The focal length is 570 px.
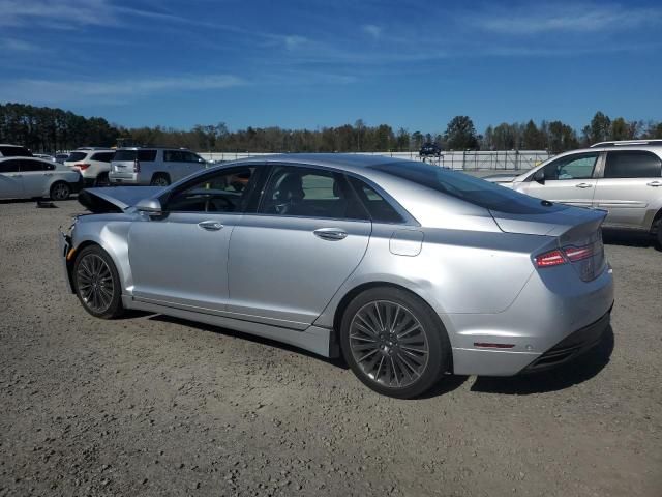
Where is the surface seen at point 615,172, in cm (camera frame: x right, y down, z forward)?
(486, -130, 970)

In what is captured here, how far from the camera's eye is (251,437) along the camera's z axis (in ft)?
10.8

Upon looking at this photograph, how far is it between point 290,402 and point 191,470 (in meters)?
0.92

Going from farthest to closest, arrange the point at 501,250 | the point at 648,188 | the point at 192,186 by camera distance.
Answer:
the point at 648,188
the point at 192,186
the point at 501,250

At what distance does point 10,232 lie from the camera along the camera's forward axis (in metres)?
11.6

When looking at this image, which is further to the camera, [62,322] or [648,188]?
[648,188]

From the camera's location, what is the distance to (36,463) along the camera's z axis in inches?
119

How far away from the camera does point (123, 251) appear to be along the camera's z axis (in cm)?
515

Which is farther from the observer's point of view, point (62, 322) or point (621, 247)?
point (621, 247)

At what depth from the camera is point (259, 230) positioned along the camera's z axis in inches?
168

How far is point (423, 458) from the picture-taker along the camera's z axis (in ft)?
10.1

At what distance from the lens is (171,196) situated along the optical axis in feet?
16.3

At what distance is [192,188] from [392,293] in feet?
7.41

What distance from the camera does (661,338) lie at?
193 inches

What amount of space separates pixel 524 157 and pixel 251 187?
60.0 metres

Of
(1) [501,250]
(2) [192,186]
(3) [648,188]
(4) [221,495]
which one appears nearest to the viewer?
(4) [221,495]

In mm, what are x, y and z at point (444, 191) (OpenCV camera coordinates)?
(765, -388, 3846)

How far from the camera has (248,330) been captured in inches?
174

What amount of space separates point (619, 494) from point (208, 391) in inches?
99.3

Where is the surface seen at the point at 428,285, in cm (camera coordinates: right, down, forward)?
(60, 22, 348)

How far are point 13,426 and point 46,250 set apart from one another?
6.77 m

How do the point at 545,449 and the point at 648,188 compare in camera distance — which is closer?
the point at 545,449

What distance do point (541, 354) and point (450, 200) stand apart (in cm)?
110
